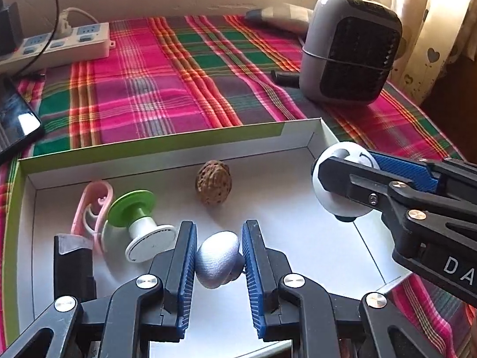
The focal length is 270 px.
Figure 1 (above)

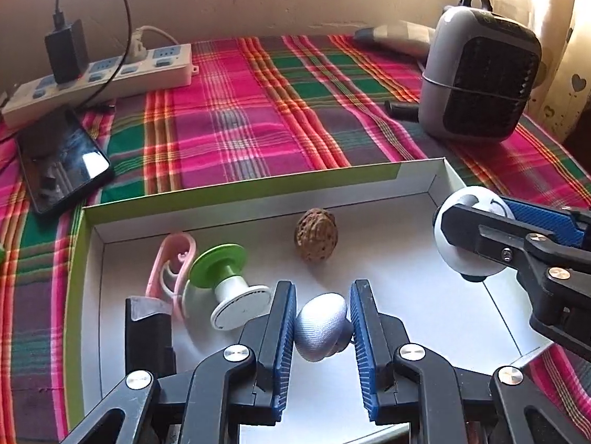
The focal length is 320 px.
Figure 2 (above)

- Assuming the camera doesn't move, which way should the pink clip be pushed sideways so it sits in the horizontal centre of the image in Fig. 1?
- right
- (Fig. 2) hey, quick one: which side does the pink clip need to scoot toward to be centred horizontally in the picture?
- right
